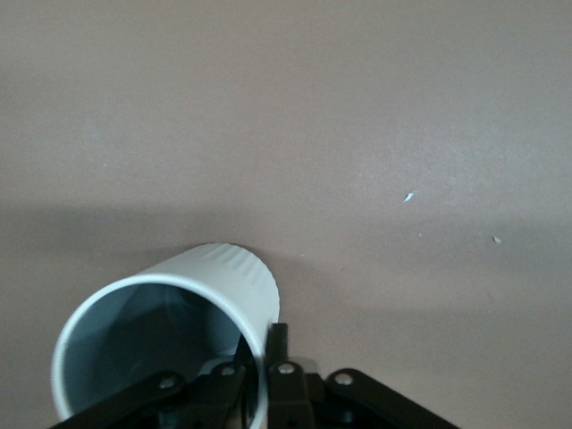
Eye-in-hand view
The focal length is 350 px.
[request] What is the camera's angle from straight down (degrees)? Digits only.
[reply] 3
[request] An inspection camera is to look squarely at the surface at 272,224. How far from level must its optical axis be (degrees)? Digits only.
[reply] 90
